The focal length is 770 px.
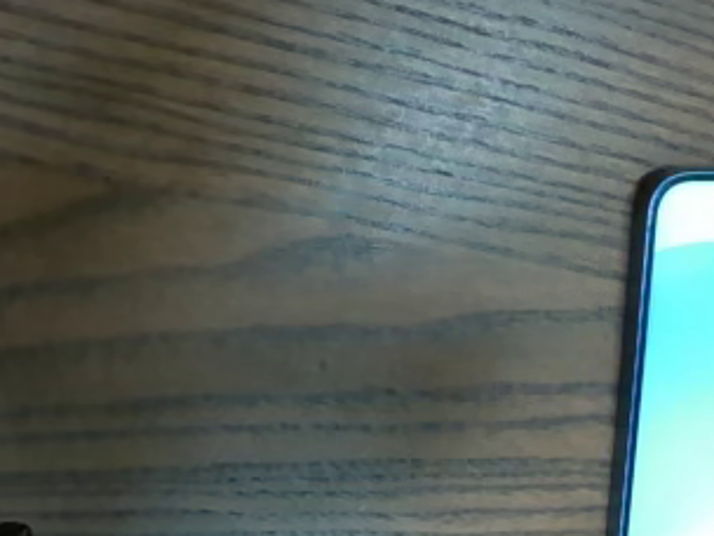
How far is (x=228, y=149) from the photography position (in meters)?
0.16

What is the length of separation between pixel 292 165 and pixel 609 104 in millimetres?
71

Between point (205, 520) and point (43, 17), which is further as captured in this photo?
point (205, 520)

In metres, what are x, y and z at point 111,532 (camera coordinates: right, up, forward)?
(-0.056, -0.061, 0.176)

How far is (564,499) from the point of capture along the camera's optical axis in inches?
7.30

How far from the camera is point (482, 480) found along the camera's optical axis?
7.18 inches

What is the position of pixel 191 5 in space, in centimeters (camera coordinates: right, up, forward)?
(-3.3, 5.2, 15.7)

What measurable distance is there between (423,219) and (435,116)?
0.02m

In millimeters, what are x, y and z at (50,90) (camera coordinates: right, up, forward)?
(-61, 35, 158)

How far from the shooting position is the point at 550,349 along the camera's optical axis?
6.99 inches

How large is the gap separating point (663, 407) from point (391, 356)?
0.07 m

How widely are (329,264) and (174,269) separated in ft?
0.11

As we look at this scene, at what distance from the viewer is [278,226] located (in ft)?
0.55

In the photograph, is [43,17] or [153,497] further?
[153,497]

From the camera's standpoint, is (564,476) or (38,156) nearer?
(38,156)

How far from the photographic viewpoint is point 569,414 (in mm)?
181

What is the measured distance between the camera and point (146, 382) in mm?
170

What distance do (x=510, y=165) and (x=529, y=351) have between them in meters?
0.04

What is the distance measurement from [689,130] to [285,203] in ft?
0.30

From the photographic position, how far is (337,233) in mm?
168

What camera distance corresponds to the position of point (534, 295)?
0.17 m
